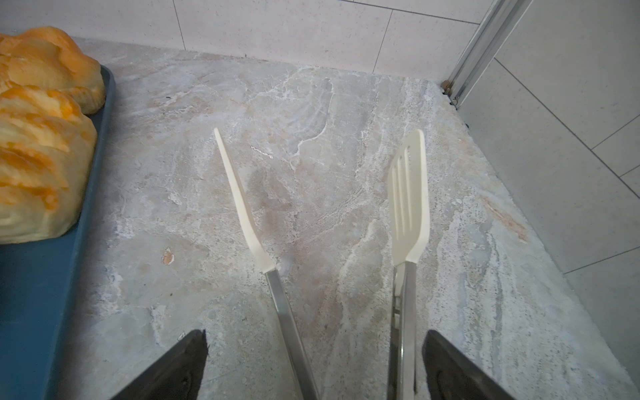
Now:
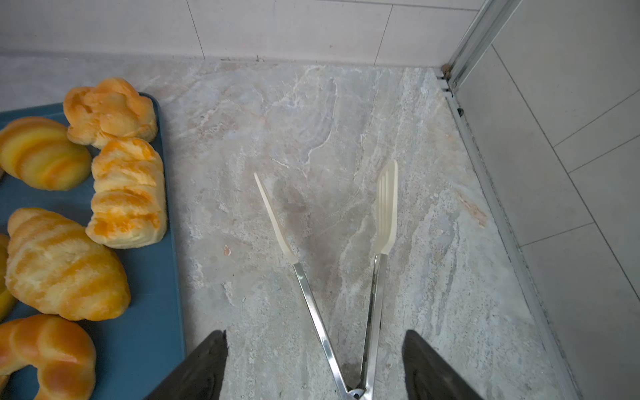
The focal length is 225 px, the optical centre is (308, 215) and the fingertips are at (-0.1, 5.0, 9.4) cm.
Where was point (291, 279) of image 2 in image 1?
[264, 303]
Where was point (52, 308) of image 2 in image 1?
out of view
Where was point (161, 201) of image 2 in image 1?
[73, 176]
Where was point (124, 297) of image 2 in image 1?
out of view
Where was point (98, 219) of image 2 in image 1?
out of view
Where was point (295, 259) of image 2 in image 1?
[270, 264]
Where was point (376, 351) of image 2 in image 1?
out of view
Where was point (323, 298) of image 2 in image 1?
[314, 336]
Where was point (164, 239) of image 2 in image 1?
[68, 234]
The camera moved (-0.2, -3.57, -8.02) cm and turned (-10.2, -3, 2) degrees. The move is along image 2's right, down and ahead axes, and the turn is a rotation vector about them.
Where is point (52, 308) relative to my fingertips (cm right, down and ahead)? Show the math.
Same point in image 1: out of view, so can't triangulate
Depth by eye ≈ 18.8 cm
Right of the camera ≈ -21.5 cm
Down from the camera ≈ 7.2 cm
Offset = (right, down, depth) - fingertips = (-21.5, 7.2, 18.8) - (-0.1, 5.0, 9.4) = (-21.4, 2.2, 9.4) cm
Between the fingers? no
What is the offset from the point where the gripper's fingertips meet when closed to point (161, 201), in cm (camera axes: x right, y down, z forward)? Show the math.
Same point in image 1: (73, 176)
Lens distortion: small
Without the rotation = (73, 176) rotated by (10.2, 3, -2) degrees = (85, 144)
Disparity in x = 85 - 161 = -76 px
Pixels from centre = 85 - 308 = -223 px
Depth = (focal length · move right - pixels from centre · move ahead) / disparity = (225 · (-0.2) - (-223) · (-8.02)) / (-76) = (-45 - 1788.46) / (-76) = -1833.46 / (-76) = 24.1 cm
Right of the camera = (x - centre x) · depth / focal length = (161 - 308) · 24.1 / 225 = -15.7 cm
Down from the camera = (y - centre y) · depth / focal length = (201 - 215) · 24.1 / 225 = -1.5 cm
Offset = (right, down, depth) - fingertips = (-15.7, -1.5, 24.1) - (-0.1, 5.0, 9.4) = (-15.6, -6.5, 14.7) cm
Between the fingers? no
